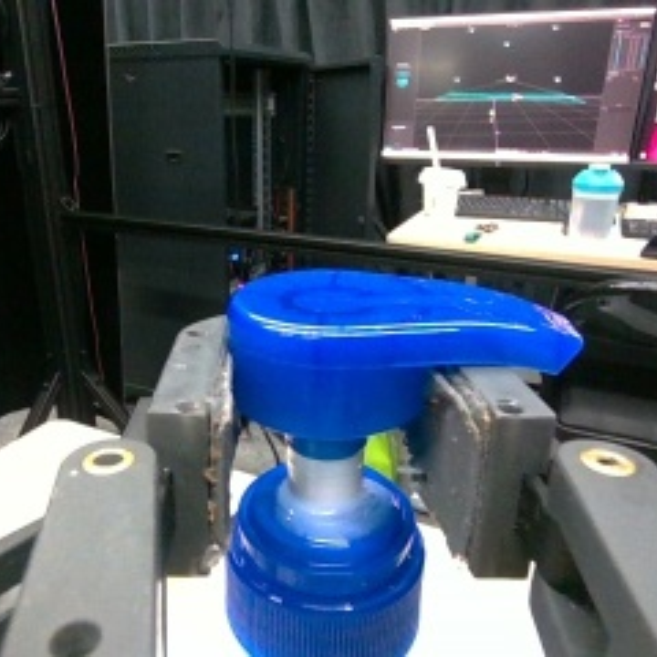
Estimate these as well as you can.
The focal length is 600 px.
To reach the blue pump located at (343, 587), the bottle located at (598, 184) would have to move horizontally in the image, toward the left.
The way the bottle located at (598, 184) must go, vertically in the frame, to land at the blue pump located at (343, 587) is down.
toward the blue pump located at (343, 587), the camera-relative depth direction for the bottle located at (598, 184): closer
